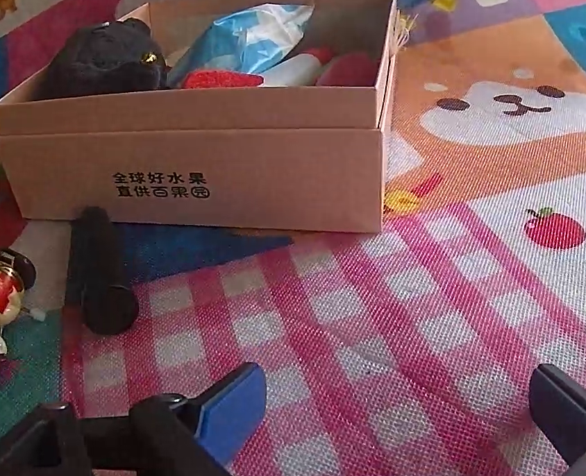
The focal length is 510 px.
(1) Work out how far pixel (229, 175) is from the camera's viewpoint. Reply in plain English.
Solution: By my estimate, pixel (229, 175) is 221 mm from the camera.
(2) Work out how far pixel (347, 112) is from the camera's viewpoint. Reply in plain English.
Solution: By my estimate, pixel (347, 112) is 195 mm from the camera.
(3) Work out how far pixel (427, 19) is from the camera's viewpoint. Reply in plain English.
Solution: By my estimate, pixel (427, 19) is 400 mm from the camera.
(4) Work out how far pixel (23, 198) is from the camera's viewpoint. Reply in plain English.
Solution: By my estimate, pixel (23, 198) is 257 mm from the camera.
